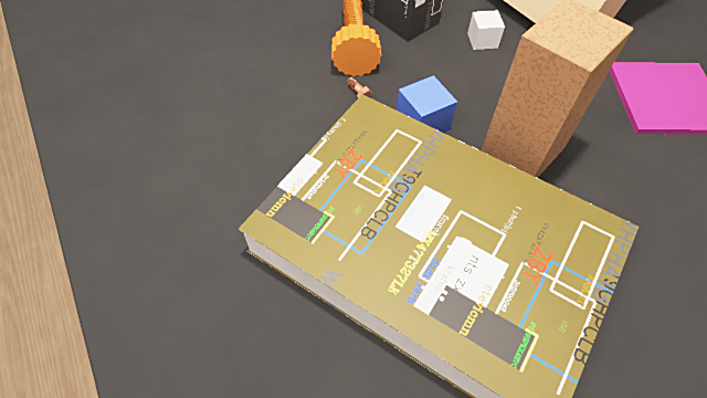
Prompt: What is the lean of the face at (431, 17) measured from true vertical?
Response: 0 deg

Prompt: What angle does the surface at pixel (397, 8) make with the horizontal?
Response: 90 deg

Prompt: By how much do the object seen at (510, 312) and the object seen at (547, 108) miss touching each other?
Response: 1.6 cm

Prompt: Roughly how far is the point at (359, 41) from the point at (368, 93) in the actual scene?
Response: 4.8 cm

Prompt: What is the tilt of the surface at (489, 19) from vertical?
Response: 90 deg

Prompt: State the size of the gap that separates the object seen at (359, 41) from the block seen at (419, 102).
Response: 5.7 cm

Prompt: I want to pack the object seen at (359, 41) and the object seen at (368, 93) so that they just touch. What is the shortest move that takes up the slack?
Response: 1.1 cm

